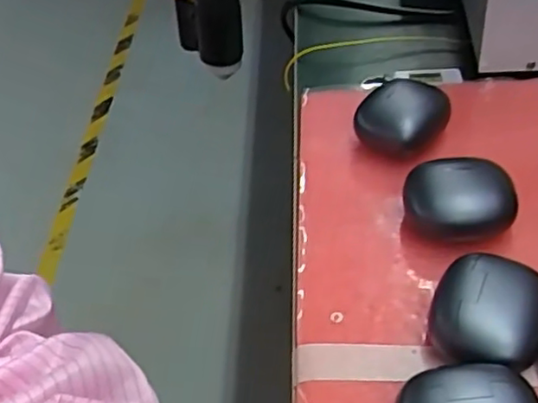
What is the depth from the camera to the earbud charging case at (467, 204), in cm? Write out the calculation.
Edges: (402, 198), (517, 198)
Actual size across the line of sight ~ 6.2 cm
Size in pixels = 517 - 402 = 115 px
Focal length ~ 640 px
Distance from the camera = focal length * actual size / size in pixels = 640 * 6.2 / 115 = 34.5 cm
